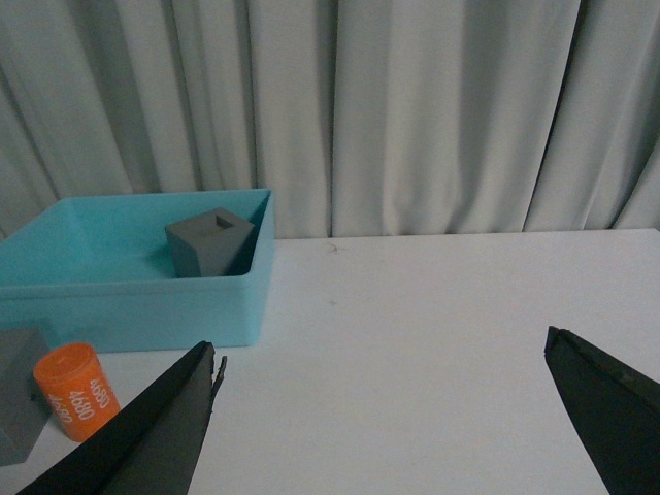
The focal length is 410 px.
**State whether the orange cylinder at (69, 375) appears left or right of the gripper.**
left

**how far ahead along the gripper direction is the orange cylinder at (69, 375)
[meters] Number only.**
0.173

